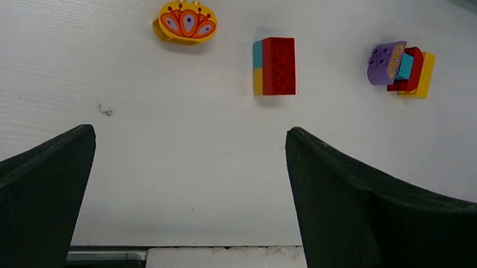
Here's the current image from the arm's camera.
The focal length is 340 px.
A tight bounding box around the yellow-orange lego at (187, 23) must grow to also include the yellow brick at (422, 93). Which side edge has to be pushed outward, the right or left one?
right
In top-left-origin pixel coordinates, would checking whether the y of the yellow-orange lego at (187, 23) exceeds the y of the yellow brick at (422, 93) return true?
no
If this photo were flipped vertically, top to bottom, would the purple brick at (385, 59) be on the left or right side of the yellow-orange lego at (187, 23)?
right
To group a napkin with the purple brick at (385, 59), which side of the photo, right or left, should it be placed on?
right
